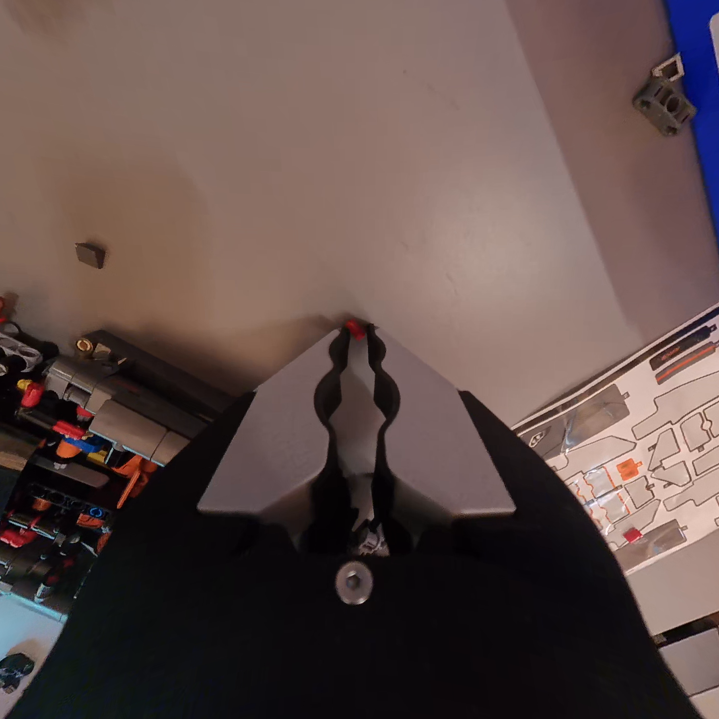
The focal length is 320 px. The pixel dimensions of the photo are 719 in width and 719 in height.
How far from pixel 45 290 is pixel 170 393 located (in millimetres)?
69

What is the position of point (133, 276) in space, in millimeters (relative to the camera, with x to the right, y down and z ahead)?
(-100, -37, 140)

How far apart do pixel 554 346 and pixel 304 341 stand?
0.13m

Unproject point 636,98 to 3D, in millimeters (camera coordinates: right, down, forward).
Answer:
(108, -102, 126)

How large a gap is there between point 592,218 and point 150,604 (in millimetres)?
194

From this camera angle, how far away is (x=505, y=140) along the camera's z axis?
13.1 cm

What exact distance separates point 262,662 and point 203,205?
5.80 inches

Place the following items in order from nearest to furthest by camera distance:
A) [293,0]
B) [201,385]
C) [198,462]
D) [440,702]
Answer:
[440,702] → [198,462] → [293,0] → [201,385]

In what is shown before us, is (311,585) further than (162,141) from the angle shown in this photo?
No

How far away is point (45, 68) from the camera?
114 mm

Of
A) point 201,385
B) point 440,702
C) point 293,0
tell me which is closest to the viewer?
point 440,702

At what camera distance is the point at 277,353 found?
15.7cm

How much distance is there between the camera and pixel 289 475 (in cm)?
7.0

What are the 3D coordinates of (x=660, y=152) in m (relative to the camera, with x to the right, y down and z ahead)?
(0.127, -0.088, 0.136)

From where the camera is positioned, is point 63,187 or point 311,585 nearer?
point 311,585

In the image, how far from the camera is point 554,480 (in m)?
0.07

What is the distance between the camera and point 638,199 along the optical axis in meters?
0.14

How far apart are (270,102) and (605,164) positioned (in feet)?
0.46

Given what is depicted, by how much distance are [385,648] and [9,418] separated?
16.2cm

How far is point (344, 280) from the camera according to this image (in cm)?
14.7

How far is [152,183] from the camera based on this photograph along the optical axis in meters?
0.13

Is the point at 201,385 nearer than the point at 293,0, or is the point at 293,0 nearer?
the point at 293,0

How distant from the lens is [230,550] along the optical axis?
0.185 feet
